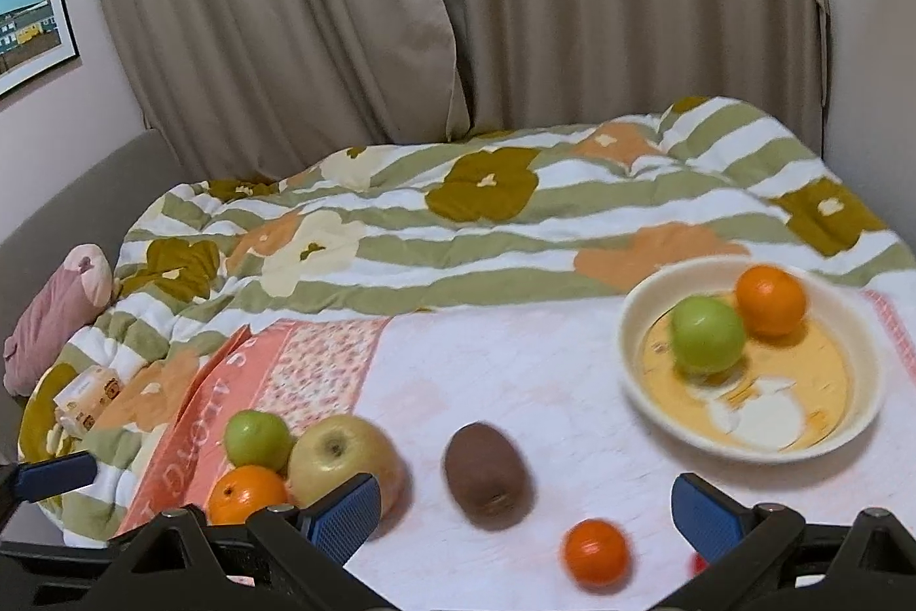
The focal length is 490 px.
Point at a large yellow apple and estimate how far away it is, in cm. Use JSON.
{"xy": [342, 446], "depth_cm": 27.3}
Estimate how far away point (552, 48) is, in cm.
110.8
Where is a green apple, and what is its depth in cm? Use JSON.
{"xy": [706, 328], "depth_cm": 30.0}
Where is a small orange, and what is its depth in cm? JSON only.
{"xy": [771, 298], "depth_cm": 31.8}
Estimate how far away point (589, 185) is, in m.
0.847
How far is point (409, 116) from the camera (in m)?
1.173
